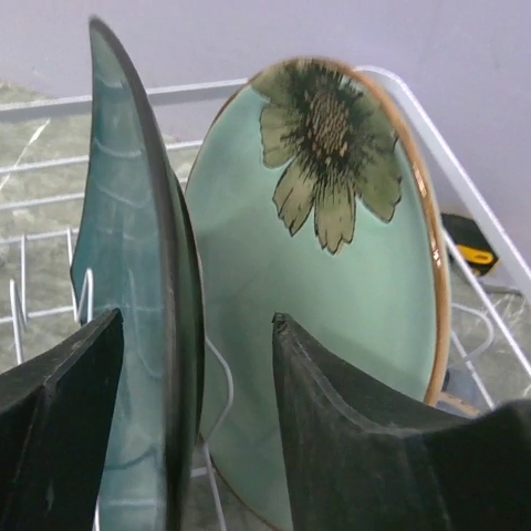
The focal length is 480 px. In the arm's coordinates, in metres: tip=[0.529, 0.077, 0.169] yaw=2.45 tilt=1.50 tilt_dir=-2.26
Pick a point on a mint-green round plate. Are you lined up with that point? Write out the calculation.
Mint-green round plate: at (313, 242)
Spot straight below the gripper: (192, 454)
Error right in the image ≈ 0.049 m
Error up in the image ≈ 0.055 m
Image right, in the arm's axes = (cos(yaw), sin(yaw)) = (cos(2.45), sin(2.45)) = (-0.770, 0.638)
Image up, in the arm's axes = (-sin(yaw), cos(yaw)) = (-0.638, -0.770)
Move = error right · image right + error up · image up = 0.049 · (-0.770, 0.638) + 0.055 · (-0.638, -0.770) = (-0.073, -0.011) m
Target = tip + move = (0.529, 0.077) + (-0.073, -0.011) = (0.456, 0.066) m
Length of the move = √((-0.073)² + (-0.011)²) = 0.074 m
Lined up (within 0.02 m)? 0.074 ≥ 0.02, so no
